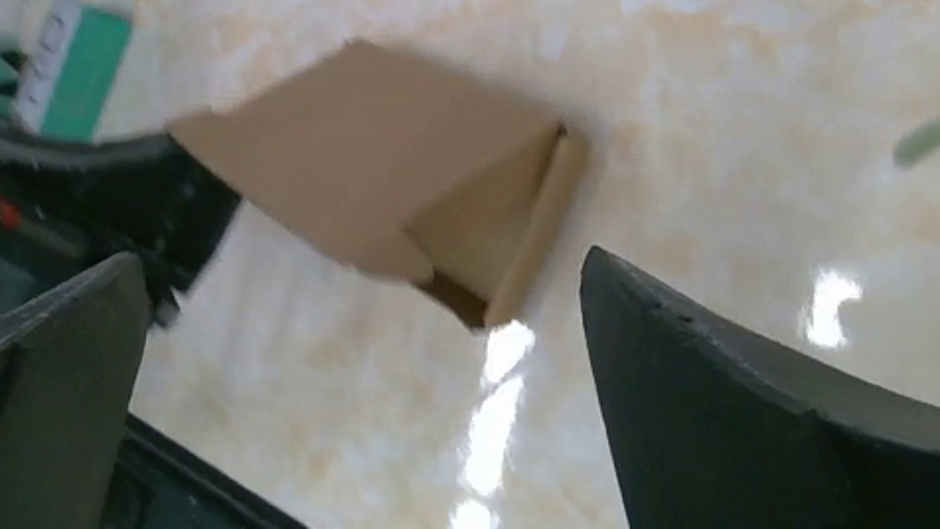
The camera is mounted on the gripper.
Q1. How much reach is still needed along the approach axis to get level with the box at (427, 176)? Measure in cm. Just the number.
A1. 9.1

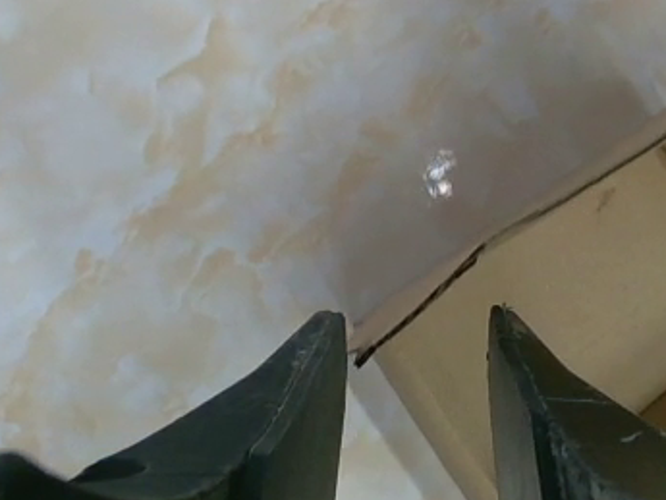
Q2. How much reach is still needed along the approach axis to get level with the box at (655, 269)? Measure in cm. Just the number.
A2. 7.7

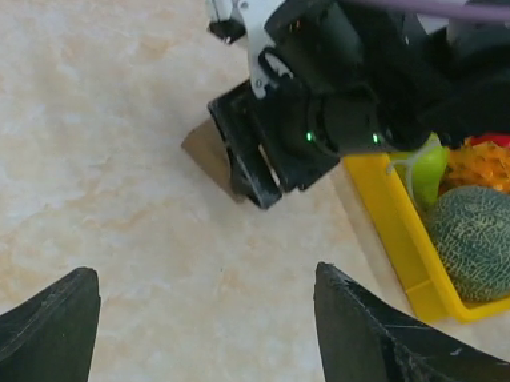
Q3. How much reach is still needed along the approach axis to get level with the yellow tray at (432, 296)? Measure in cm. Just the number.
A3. 19.2

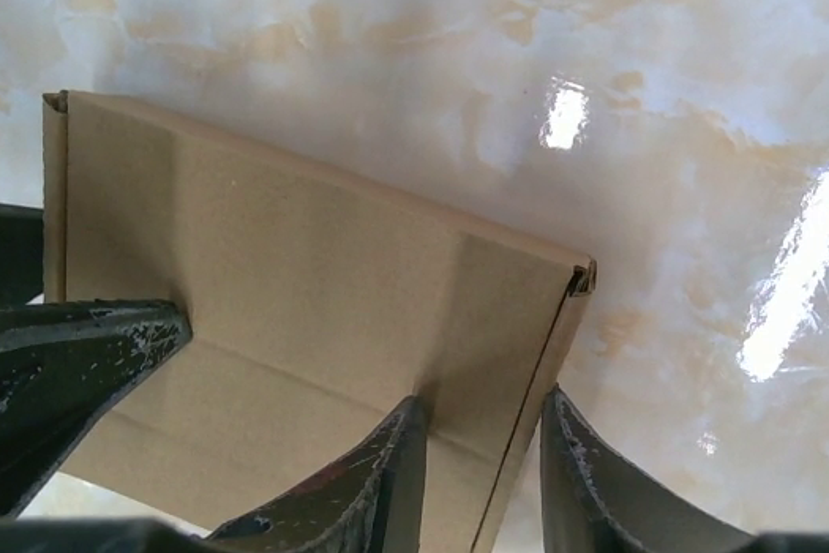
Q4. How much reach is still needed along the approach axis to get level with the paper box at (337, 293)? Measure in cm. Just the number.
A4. 1.7

